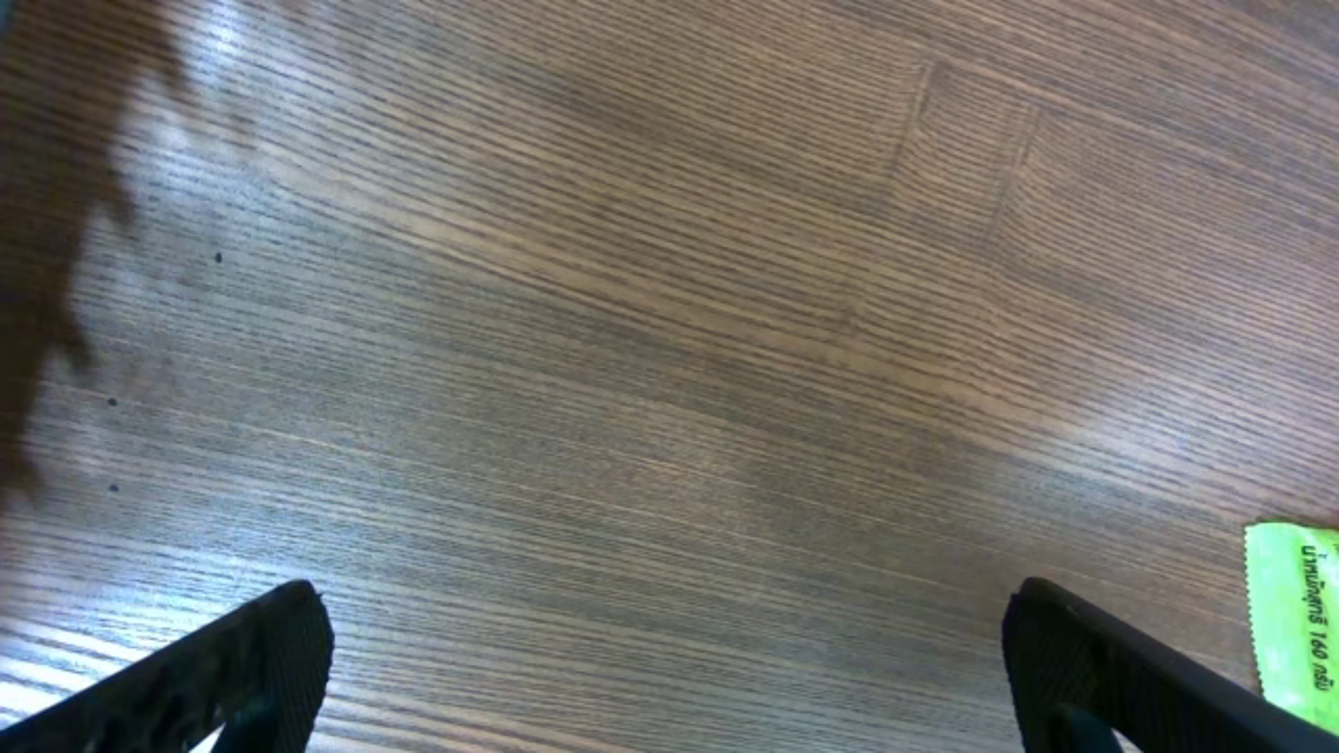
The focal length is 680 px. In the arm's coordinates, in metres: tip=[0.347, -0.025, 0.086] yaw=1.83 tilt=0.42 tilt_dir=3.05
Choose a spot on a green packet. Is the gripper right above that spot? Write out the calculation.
Green packet: pixel (1289, 551)
Going straight down, the gripper lands at: (614, 473)
Gap right in the picture ≈ 0.224 m
Gap up in the picture ≈ -0.029 m
Picture right, in the arm's axes = (cos(yaw), sin(yaw)) = (cos(1.83), sin(1.83)) = (-0.256, 0.967)
Picture up, in the arm's axes = (-sin(yaw), cos(yaw)) = (-0.967, -0.256)
Move = gap right · picture right + gap up · picture up = 0.224 · (-0.256, 0.967) + (-0.029) · (-0.967, -0.256) = (-0.029, 0.224) m
New position = tip + move = (0.347, -0.025) + (-0.029, 0.224) = (0.318, 0.199) m
Distance to move = √((-0.029)² + 0.224²) = 0.226 m
Lined up (within 0.02 m)? 0.226 ≥ 0.02, so no
